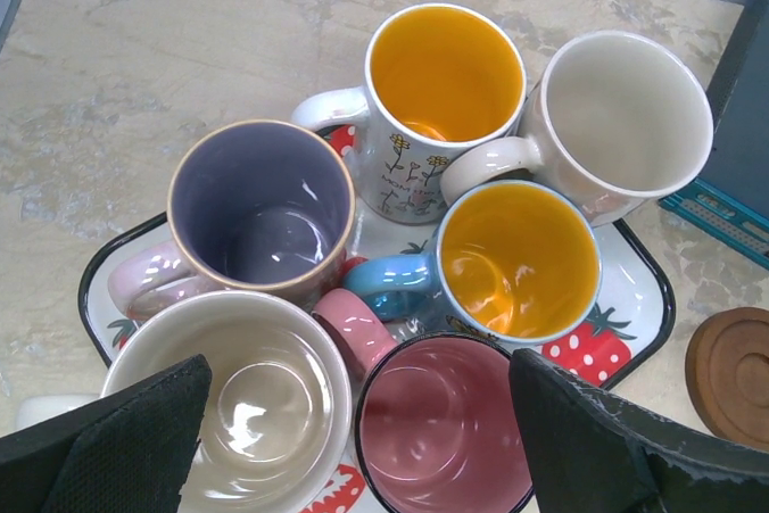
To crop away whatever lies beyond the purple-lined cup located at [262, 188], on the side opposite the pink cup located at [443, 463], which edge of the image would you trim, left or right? left
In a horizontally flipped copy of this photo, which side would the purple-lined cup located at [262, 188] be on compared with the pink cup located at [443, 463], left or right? right
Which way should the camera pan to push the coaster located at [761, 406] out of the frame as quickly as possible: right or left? left
